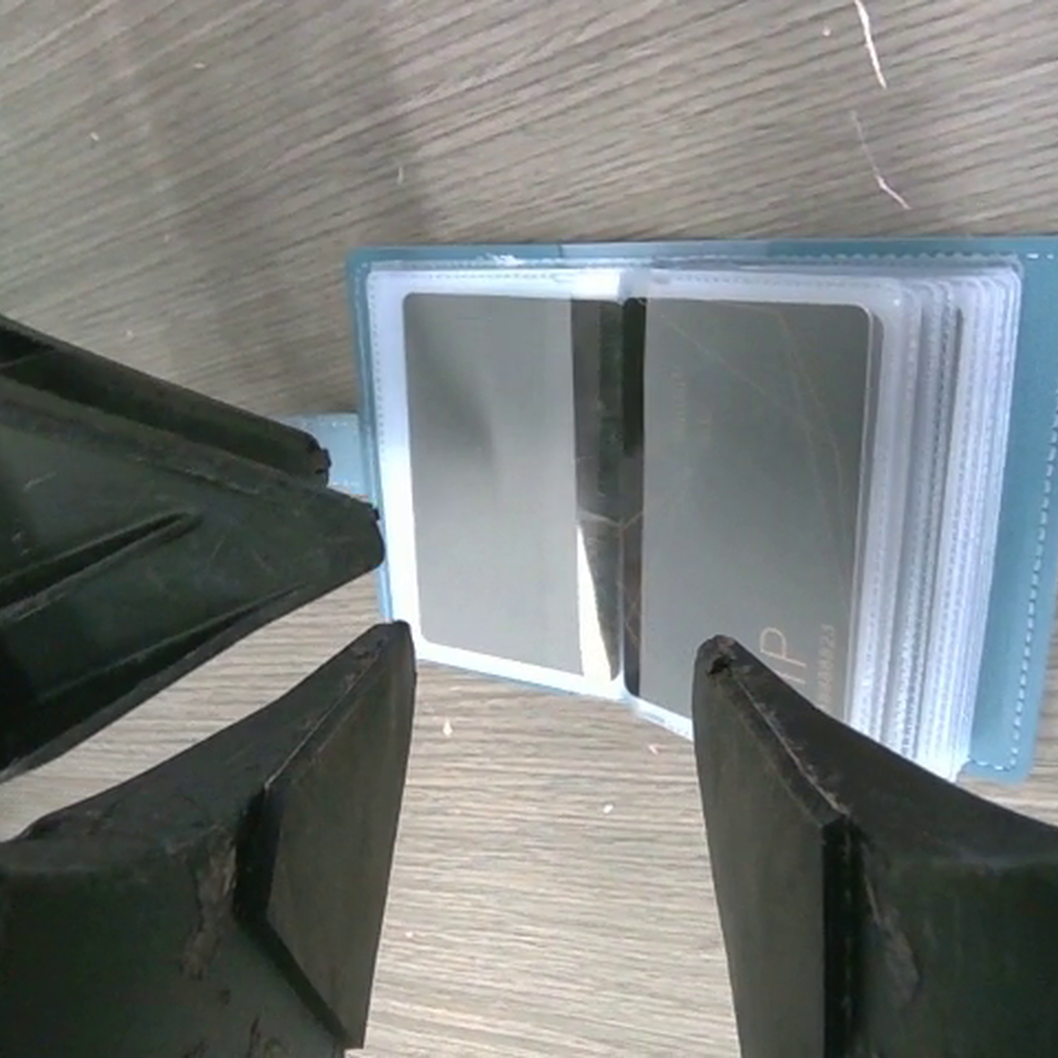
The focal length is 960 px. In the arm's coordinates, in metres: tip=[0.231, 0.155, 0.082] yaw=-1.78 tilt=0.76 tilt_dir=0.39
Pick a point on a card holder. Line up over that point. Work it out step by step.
Card holder: pixel (713, 439)
Where the gripper would land: (674, 568)
Gap right in the picture ~ 0.008 m
Gap up in the picture ~ 0.027 m
Picture right, in the arm's axes = (cos(yaw), sin(yaw)) = (cos(-1.78), sin(-1.78)) = (-0.208, -0.978)
Picture up, in the arm's axes = (-sin(yaw), cos(yaw)) = (0.978, -0.208)
Move = gap right * picture right + gap up * picture up = 0.008 * (-0.208, -0.978) + 0.027 * (0.978, -0.208) = (0.025, -0.013) m
New position = tip + move = (0.231, 0.155) + (0.025, -0.013) = (0.256, 0.142) m
Length of the move = sqrt(0.025**2 + (-0.013)**2) = 0.028 m
Lined up already (within 0.02 m)? 0.028 >= 0.02, so no
